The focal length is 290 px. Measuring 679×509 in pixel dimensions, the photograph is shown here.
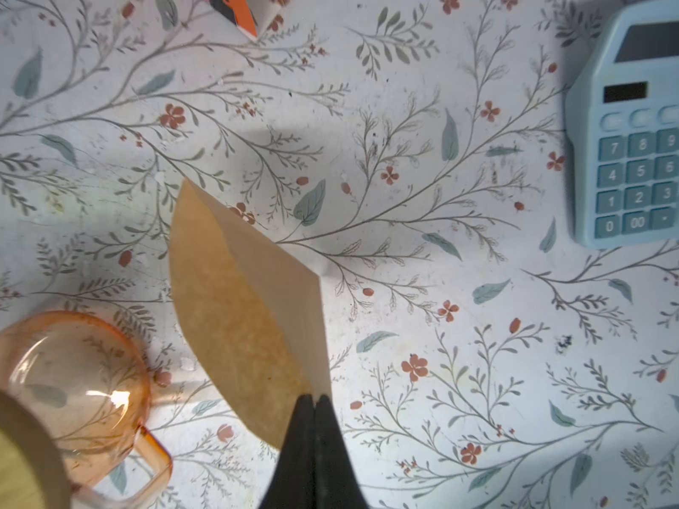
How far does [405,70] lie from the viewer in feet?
0.67

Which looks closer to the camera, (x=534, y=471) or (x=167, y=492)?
(x=167, y=492)

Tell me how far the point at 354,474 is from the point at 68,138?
9.35 inches

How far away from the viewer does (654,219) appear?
0.23m

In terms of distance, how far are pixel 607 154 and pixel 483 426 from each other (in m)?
0.20

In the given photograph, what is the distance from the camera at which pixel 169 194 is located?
0.598 feet

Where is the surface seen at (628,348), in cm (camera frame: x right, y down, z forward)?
(22.6, 6.9, 24.8)

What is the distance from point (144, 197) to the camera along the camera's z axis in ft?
0.59

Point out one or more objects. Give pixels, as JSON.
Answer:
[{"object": "orange glass server", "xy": [72, 374]}, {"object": "folded brown coffee filter", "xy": [244, 303]}]

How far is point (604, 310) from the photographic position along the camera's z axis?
0.24 metres

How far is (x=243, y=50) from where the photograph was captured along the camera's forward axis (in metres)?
0.18

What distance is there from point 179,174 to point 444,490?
29.1 centimetres

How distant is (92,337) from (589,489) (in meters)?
0.39

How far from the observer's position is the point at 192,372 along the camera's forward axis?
191mm

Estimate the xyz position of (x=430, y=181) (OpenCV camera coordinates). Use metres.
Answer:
(0.065, -0.050, 0.213)

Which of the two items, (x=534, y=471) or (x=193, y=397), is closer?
(x=193, y=397)

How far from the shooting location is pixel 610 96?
0.20 m

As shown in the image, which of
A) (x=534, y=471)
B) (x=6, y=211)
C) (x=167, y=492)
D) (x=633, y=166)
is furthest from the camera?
(x=534, y=471)
